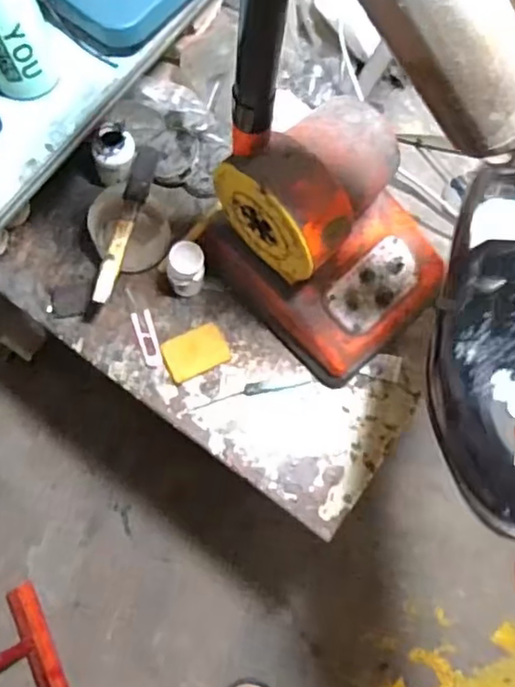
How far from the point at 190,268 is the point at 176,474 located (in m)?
0.493

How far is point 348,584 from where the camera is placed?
102.0 centimetres

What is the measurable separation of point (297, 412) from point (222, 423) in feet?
0.277

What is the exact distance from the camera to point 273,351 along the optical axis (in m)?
0.719

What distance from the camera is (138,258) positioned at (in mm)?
706

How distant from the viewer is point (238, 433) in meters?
0.694

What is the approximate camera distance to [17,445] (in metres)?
1.045

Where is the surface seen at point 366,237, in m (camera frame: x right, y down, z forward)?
(0.115, -0.114, 0.657)

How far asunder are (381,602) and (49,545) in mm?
533

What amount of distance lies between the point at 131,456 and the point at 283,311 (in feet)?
1.635

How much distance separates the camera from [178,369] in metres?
0.702

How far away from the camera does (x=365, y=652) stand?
0.993 meters

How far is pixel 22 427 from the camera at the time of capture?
1050mm

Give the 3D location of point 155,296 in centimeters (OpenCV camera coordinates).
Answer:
(-12.0, -5.6, 72.3)

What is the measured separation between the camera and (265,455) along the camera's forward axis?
689 millimetres

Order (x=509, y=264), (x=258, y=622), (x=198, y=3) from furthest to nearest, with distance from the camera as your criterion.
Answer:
(x=258, y=622) > (x=198, y=3) > (x=509, y=264)

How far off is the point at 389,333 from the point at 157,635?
64.2 cm

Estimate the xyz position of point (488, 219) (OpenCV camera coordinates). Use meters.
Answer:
(0.193, -0.105, 0.522)

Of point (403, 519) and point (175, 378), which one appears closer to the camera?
point (175, 378)

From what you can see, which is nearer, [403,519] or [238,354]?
[238,354]

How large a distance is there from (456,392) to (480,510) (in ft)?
0.255

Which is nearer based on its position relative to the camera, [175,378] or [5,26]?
[5,26]

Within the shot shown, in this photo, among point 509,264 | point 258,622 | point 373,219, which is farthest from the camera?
point 258,622
